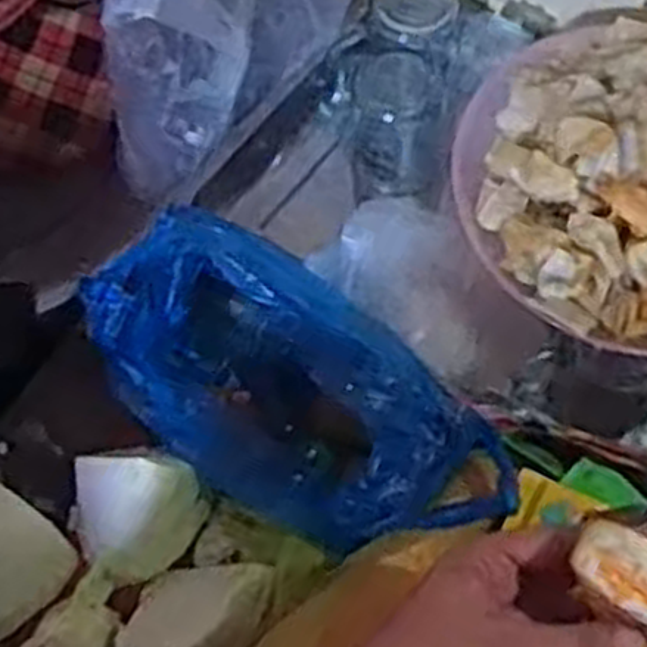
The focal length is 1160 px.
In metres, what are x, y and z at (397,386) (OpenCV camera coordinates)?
(0.043, 0.036, 0.664)

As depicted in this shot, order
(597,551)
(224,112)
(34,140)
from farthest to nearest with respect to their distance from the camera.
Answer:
(34,140)
(224,112)
(597,551)

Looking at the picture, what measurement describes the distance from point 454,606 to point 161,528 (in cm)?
27.9

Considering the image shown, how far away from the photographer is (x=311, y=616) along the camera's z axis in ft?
2.139

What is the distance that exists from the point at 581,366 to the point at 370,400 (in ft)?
0.465

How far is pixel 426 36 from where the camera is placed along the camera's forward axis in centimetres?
80.9

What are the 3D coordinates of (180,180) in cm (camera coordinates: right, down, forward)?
(-9.9, -9.9, 81.0)

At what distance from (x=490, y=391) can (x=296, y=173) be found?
0.709 feet

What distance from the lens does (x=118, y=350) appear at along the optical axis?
27.83 inches

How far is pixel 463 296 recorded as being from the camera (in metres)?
0.698

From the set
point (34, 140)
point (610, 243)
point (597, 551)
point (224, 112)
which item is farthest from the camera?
point (34, 140)

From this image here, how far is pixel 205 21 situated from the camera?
2.450ft

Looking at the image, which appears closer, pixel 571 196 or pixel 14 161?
pixel 571 196

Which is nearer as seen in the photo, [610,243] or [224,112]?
[610,243]

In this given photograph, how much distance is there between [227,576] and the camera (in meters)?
0.675

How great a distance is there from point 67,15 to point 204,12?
0.113 m

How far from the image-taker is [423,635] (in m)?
0.439

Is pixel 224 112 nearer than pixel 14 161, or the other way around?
pixel 224 112

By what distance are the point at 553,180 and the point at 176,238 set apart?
227 mm

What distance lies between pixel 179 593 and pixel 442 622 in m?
0.283

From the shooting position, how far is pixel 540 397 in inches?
29.28

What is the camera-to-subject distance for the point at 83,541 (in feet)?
2.326

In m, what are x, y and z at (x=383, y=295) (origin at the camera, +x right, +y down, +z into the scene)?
(0.038, -0.018, 0.729)
